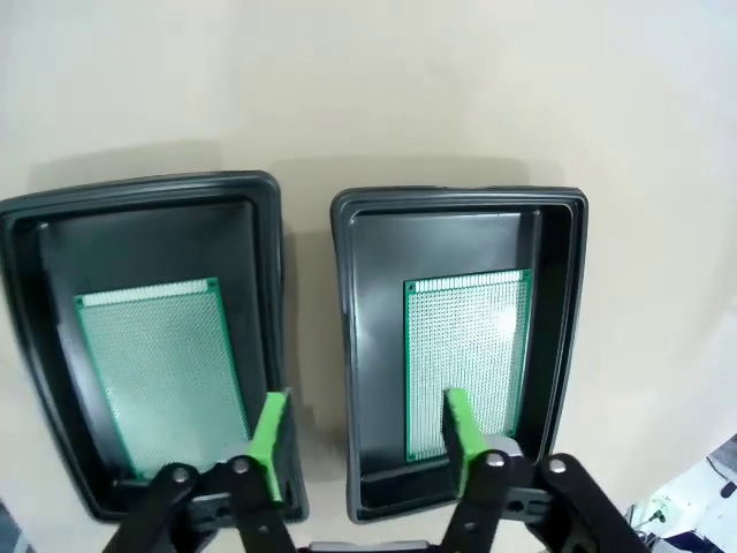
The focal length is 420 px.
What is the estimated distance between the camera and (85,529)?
8.34 inches

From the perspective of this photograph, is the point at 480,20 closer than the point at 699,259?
Yes

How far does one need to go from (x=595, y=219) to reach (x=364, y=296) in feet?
0.53

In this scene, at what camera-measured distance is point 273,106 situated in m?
0.18

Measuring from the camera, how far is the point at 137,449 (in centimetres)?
20.5

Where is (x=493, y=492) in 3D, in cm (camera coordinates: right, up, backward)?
(3.1, -5.2, -9.0)

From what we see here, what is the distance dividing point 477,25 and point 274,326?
18.9 centimetres

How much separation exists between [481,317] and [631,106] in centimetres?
18.4

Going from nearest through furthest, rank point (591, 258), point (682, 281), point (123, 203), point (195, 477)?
1. point (195, 477)
2. point (123, 203)
3. point (591, 258)
4. point (682, 281)

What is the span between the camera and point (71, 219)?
163mm

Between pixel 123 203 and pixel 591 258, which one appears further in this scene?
pixel 591 258

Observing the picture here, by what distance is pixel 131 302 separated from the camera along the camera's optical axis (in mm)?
184

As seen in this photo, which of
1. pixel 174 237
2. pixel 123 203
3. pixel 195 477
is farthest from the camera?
pixel 174 237

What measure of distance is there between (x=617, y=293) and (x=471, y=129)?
0.541 feet

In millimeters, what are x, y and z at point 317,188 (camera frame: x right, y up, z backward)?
(-25, 45, -195)

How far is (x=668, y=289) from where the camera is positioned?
0.28 m

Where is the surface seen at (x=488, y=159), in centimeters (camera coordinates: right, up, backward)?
(6.5, 6.6, -21.3)

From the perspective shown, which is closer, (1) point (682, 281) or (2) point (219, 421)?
(2) point (219, 421)

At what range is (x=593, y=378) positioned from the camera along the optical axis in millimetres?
280

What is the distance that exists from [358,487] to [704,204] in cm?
35.5

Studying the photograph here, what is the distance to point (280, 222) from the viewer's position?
0.531 feet

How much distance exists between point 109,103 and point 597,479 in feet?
1.53

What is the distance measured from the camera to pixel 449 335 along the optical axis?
0.23m
